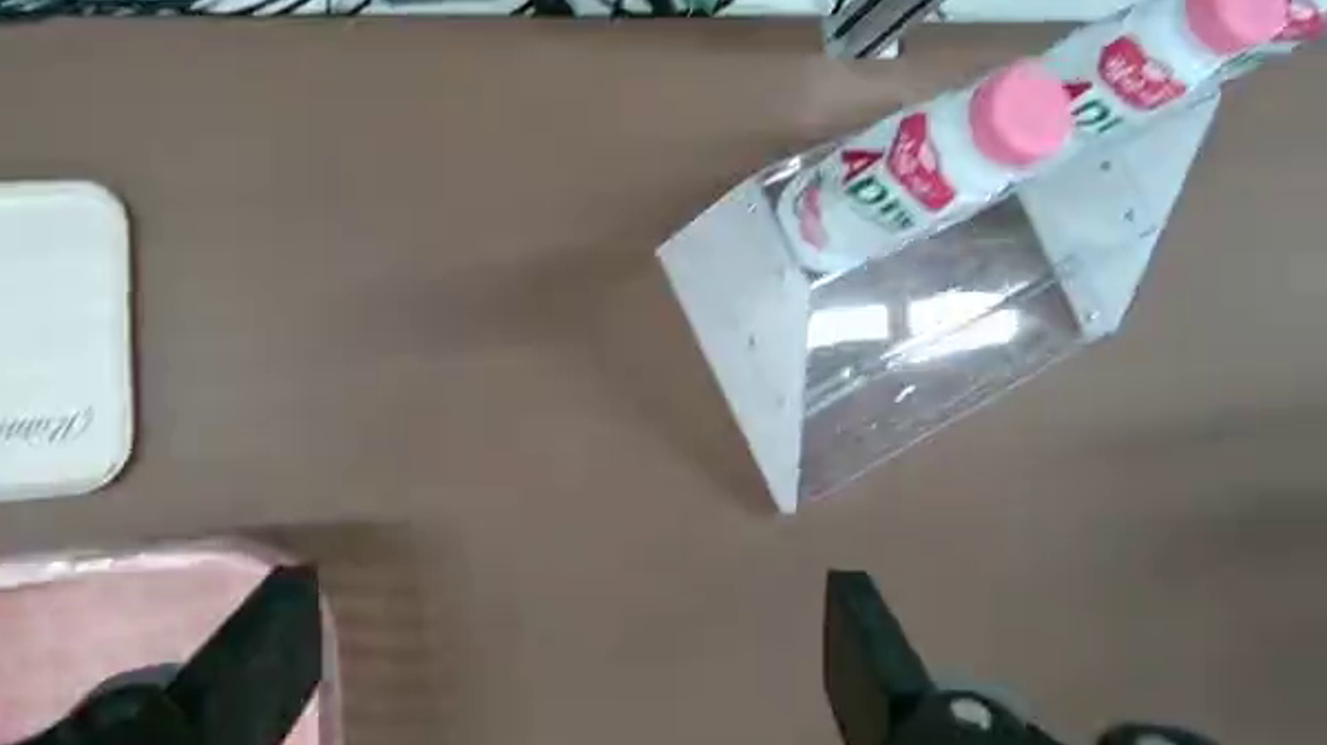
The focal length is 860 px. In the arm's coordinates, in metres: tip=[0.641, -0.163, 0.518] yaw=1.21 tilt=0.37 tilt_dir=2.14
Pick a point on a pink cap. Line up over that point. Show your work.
Pink cap: pixel (1020, 113)
Where the gripper would land: (472, 479)
Gap right in the image ≈ 0.202 m
Gap up in the image ≈ 0.158 m
Image right, in the arm's axes = (cos(yaw), sin(yaw)) = (cos(1.21), sin(1.21)) = (0.353, 0.936)
Image up, in the arm's axes = (-sin(yaw), cos(yaw)) = (-0.936, 0.353)
Move = gap right × image right + gap up × image up = 0.202 × (0.353, 0.936) + 0.158 × (-0.936, 0.353) = (-0.077, 0.245) m
New position = tip + move = (0.641, -0.163) + (-0.077, 0.245) = (0.564, 0.082) m
Distance to move = √((-0.077)² + 0.245²) = 0.257 m
Lined up before moving (within 0.02 m)? 0.257 ≥ 0.02, so no
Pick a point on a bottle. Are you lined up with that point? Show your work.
Bottle: pixel (901, 180)
Where the gripper would land: (472, 479)
Gap right in the image ≈ 0.183 m
Gap up in the image ≈ 0.148 m
Image right, in the arm's axes = (cos(yaw), sin(yaw)) = (cos(1.21), sin(1.21)) = (0.353, 0.936)
Image up, in the arm's axes = (-sin(yaw), cos(yaw)) = (-0.936, 0.353)
Move = gap right × image right + gap up × image up = 0.183 × (0.353, 0.936) + 0.148 × (-0.936, 0.353) = (-0.074, 0.224) m
New position = tip + move = (0.641, -0.163) + (-0.074, 0.224) = (0.567, 0.061) m
Distance to move = √((-0.074)² + 0.224²) = 0.236 m
Lined up (within 0.02 m)? 0.236 ≥ 0.02, so no
